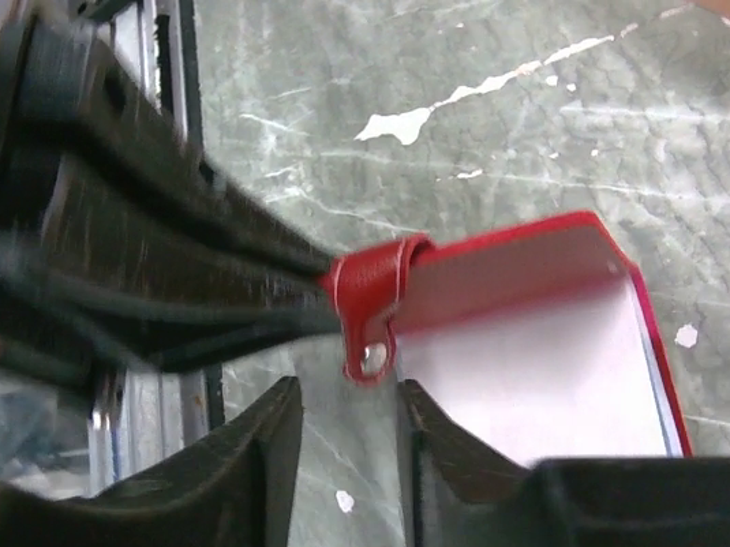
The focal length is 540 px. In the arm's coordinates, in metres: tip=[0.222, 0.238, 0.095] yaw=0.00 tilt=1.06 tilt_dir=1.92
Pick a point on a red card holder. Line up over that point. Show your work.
Red card holder: pixel (524, 326)
Spot straight below the gripper: (367, 383)
Error right in the image ~ 0.023 m
Error up in the image ~ 0.020 m
Image right, in the arm's axes = (cos(yaw), sin(yaw)) = (cos(0.00), sin(0.00)) = (1.000, 0.000)
Image up, in the arm's axes = (-sin(yaw), cos(yaw)) = (0.000, 1.000)
Move = error right * image right + error up * image up = 0.023 * (1.000, 0.000) + 0.020 * (0.000, 1.000) = (0.023, 0.020) m
New position = tip + move = (0.222, 0.238) + (0.023, 0.020) = (0.245, 0.258) m
Length of the move = sqrt(0.023**2 + 0.020**2) = 0.030 m
Already lined up (within 0.02 m)? 0.030 >= 0.02, so no
